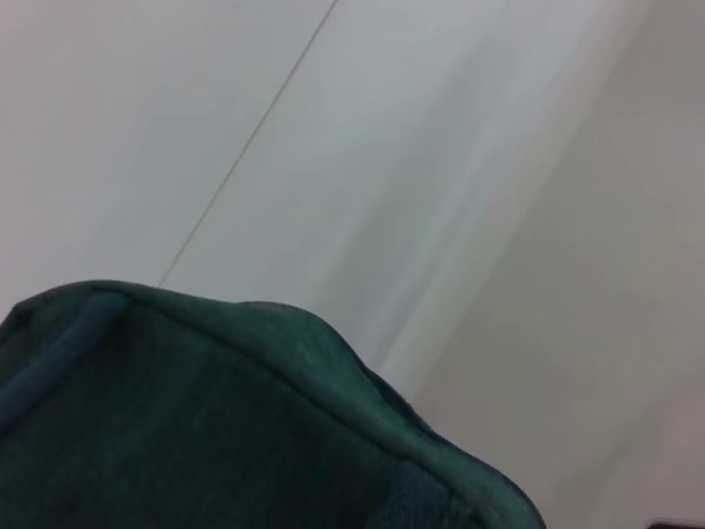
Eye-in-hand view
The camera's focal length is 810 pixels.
**Question:** please estimate depth for point [135, 181]
1: 595mm
2: 273mm
3: 125mm
**Answer:** 1

**Question:** Need the farther of point [378, 205] and point [506, 259] from the camera.
1: point [378, 205]
2: point [506, 259]
**Answer:** 2

**Question:** What is the depth value of point [616, 404]?
1: 940mm
2: 3747mm
3: 1490mm
4: 2363mm
**Answer:** 3

**Question:** Looking at this photo, what's the depth of point [163, 203]?
1: 1380mm
2: 634mm
3: 292mm
**Answer:** 2

**Question:** For this image, determine the depth of point [504, 139].
1: 1214mm
2: 759mm
**Answer:** 1

**Question:** Estimate how far from the lens point [134, 32] is.
1: 522mm
2: 289mm
**Answer:** 1

